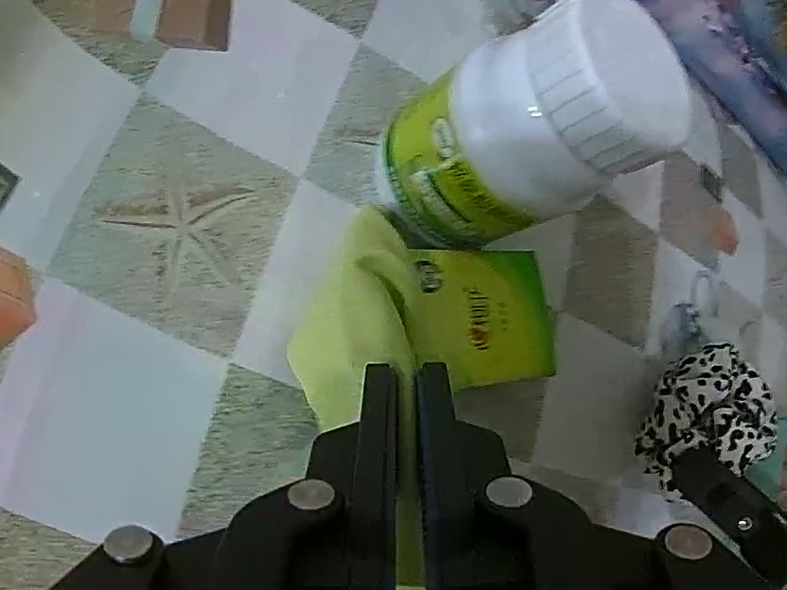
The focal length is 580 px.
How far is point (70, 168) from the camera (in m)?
0.152
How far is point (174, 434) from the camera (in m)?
0.153
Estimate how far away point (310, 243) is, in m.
0.193
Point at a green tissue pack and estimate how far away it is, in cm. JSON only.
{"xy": [480, 314], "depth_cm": 18.9}
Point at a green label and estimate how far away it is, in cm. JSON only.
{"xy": [444, 199], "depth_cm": 17.9}
